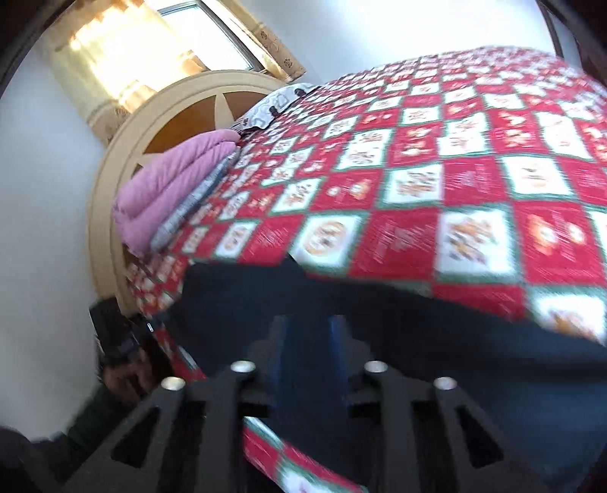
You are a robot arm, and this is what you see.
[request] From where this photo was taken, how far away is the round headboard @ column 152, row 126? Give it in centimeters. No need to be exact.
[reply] approx. 77 centimeters
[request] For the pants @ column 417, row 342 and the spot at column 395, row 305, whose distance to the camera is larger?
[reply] the spot at column 395, row 305
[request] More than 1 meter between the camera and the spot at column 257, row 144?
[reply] nope
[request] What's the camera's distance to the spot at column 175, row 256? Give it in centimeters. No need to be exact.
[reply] approx. 52 centimeters
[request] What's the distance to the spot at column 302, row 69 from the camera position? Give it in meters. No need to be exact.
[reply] approx. 1.27 meters
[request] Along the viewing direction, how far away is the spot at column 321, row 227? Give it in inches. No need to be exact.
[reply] approx. 11 inches
